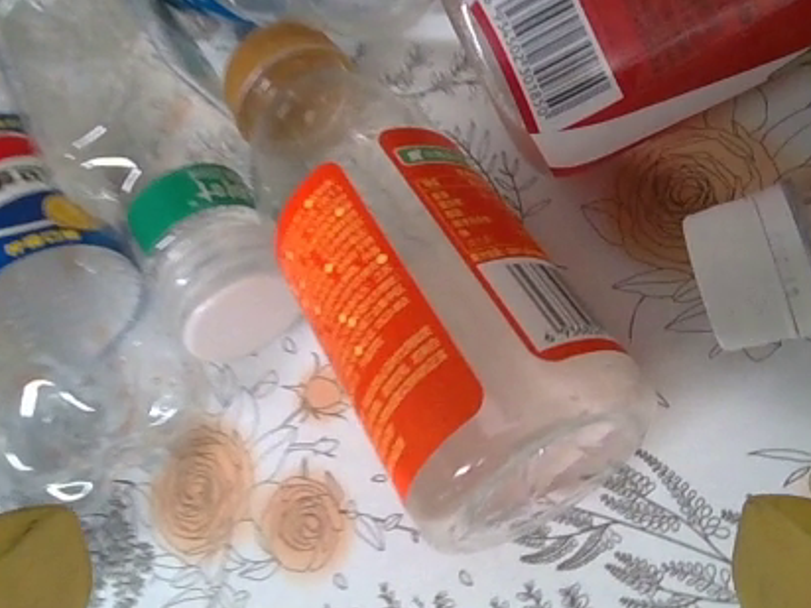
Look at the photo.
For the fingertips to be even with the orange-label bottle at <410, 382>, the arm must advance 5.7 centimeters.
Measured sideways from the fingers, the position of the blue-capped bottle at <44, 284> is 10.7 centimeters to the left.
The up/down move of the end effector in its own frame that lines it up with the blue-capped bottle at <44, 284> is 3.6 centimeters down.
